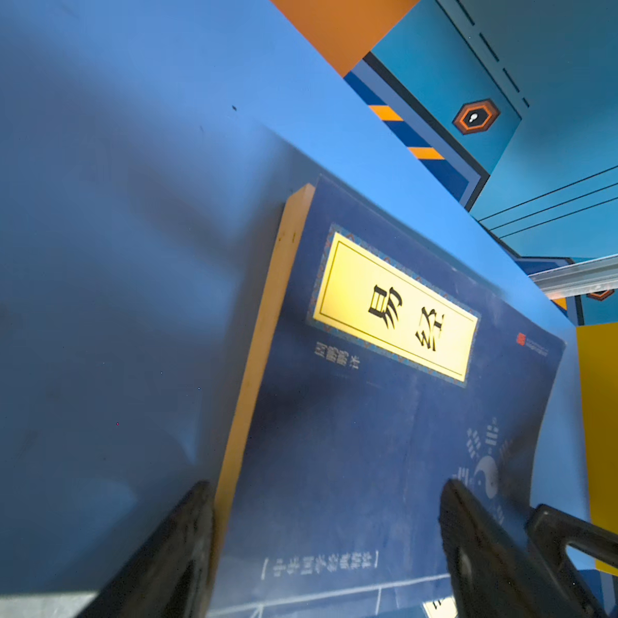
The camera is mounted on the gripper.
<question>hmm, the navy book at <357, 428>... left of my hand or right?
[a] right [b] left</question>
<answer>a</answer>
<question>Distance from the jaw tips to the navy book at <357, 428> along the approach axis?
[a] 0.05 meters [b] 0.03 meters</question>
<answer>b</answer>
